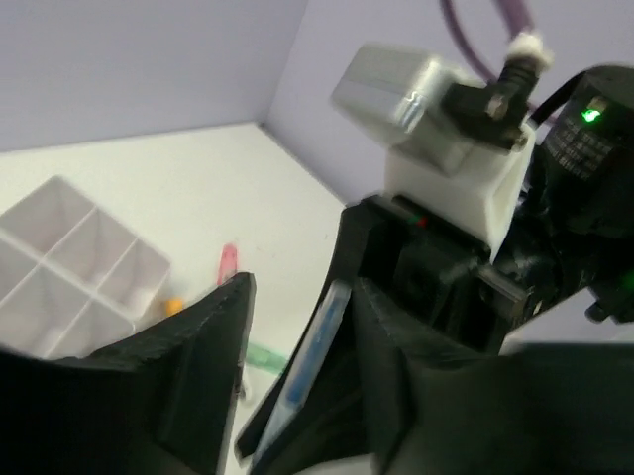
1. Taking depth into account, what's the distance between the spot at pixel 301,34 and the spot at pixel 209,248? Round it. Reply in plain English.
Looks like 0.52m.
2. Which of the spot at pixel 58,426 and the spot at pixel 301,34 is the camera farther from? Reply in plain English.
That would be the spot at pixel 301,34.
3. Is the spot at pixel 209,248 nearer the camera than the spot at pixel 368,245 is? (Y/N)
N
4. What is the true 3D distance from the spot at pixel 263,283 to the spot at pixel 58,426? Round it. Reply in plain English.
Close to 0.55m.
